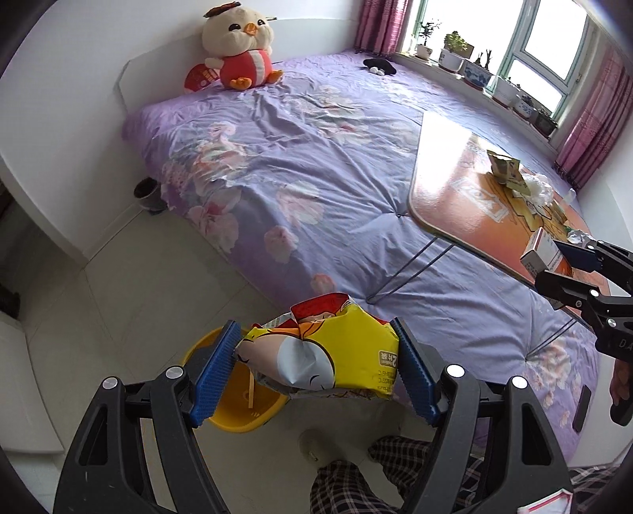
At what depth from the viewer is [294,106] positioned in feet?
2.64

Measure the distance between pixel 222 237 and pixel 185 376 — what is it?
0.52 meters

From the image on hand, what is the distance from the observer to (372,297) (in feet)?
1.54

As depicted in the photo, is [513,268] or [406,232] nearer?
[513,268]

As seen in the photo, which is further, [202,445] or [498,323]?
[202,445]

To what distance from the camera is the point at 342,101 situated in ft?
2.87

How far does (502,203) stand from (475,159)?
105 mm

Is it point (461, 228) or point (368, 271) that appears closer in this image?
point (461, 228)

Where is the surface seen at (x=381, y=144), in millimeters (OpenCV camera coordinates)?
(226, -399, 745)

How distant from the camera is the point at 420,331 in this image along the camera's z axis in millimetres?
411

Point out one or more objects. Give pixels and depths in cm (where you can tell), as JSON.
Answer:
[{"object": "box", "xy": [542, 248]}, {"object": "small dark bin", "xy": [148, 194], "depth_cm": 101.3}, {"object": "yellow bin", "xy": [241, 403], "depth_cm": 58.4}, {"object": "crumpled yellow snack bag", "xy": [325, 356], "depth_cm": 8.4}, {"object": "plush chick", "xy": [239, 47]}, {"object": "purple floral cover", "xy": [296, 165], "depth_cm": 59.5}]

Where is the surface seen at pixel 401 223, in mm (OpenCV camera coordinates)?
(210, -90, 566)

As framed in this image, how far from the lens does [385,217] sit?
1.875ft

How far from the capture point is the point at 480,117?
3.739 ft

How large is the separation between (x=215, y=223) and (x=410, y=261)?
1.485 feet

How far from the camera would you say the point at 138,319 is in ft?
2.67

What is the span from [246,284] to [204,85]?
997mm

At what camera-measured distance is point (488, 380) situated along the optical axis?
35.2 cm
